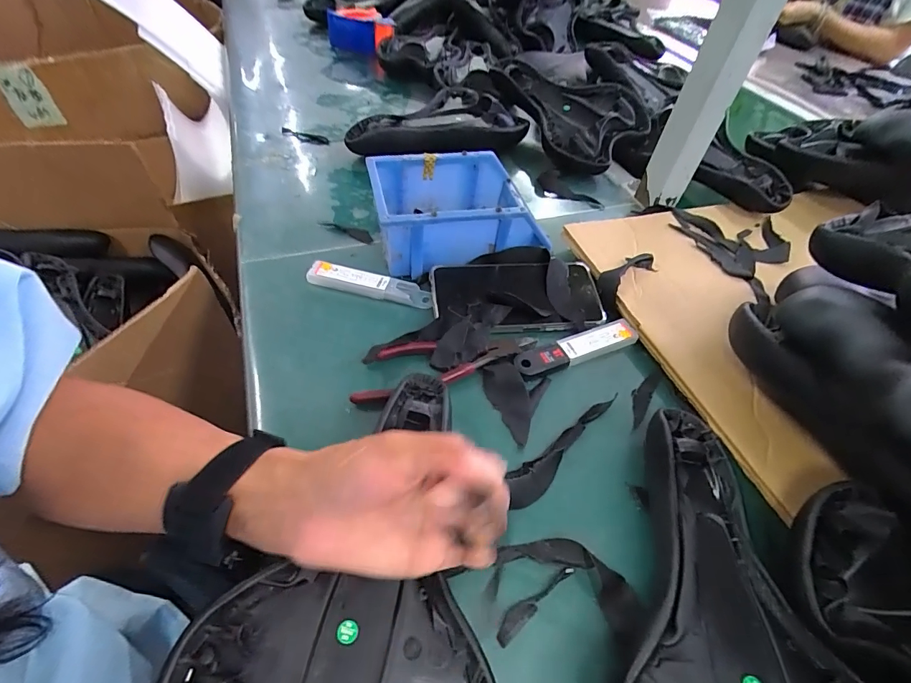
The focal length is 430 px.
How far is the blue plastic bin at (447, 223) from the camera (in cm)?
46.0
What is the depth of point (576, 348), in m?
0.391
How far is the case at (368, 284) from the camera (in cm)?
42.8
